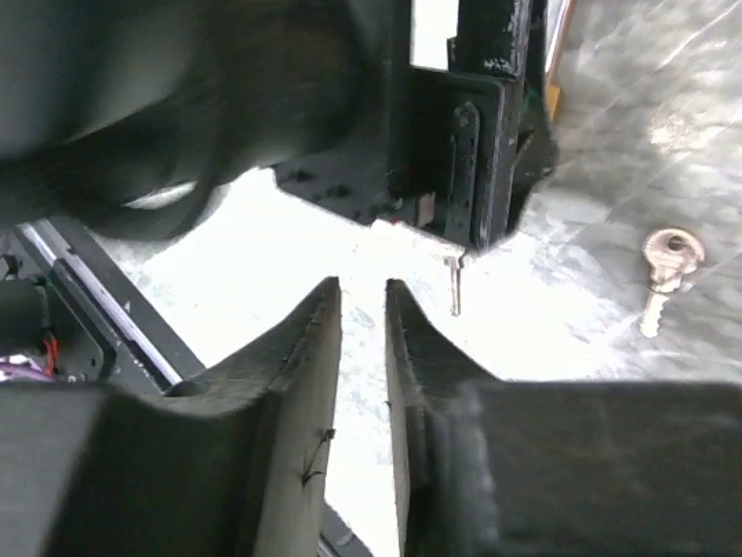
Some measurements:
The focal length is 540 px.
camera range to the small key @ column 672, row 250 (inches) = 8.2
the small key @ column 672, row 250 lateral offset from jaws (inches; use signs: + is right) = 4.6
